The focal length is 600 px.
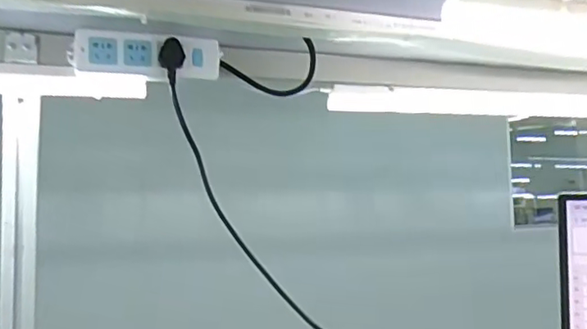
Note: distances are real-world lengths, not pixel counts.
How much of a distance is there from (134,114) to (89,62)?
0.708 feet

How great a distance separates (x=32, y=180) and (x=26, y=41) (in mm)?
174

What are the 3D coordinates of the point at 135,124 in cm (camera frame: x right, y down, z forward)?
(-25.5, -6.4, 96.1)

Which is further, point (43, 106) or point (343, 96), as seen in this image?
point (343, 96)

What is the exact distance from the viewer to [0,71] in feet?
2.423

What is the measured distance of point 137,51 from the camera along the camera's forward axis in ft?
2.463

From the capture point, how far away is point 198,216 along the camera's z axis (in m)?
1.084

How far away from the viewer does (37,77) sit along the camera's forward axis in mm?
773

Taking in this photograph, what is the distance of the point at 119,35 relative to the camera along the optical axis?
2.434ft

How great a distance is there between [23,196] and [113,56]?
20.9 cm

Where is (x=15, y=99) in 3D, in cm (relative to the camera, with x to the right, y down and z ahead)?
(-35.4, -8.3, 75.7)

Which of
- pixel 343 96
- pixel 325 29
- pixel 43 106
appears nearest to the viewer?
pixel 325 29

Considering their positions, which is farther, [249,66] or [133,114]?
[133,114]

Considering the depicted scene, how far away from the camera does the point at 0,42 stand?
719 mm

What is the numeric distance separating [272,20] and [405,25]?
0.539ft

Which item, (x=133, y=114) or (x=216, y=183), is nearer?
(x=133, y=114)

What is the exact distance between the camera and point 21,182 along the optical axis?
2.453ft

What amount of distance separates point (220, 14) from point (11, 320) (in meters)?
0.453

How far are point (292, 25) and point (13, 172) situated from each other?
0.393 m

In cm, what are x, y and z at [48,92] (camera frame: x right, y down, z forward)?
(-32.4, -9.6, 78.7)

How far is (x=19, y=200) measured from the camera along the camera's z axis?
2.429ft

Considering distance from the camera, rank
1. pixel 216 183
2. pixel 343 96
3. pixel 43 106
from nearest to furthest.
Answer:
pixel 43 106 < pixel 343 96 < pixel 216 183

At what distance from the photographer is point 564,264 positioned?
0.469 metres
